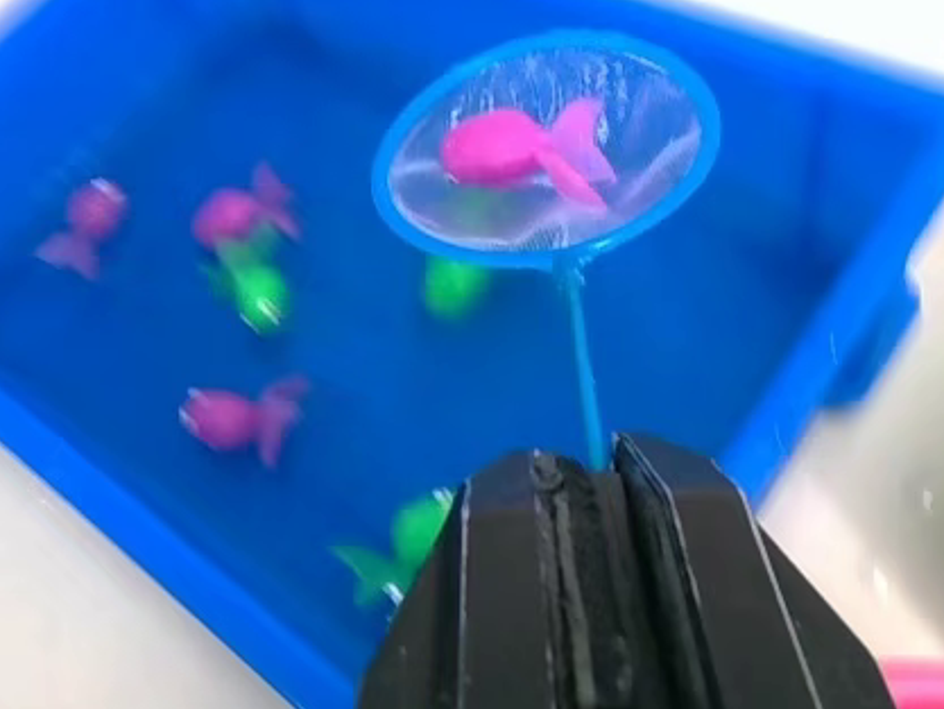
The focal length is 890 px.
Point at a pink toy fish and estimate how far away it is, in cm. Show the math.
Pixel: (496, 148)
Edges: (442, 152), (601, 152)
Span in pixels = 601 - 442 = 159 px
True span: about 3.5 cm
Distance from the camera = focal length * true span / span in pixels = 890 * 3.5 / 159 = 19.6 cm
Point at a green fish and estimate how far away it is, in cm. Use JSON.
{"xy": [385, 574], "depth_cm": 22.8}
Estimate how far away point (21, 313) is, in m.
0.301
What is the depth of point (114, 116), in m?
0.315
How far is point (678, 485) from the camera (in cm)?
7.4
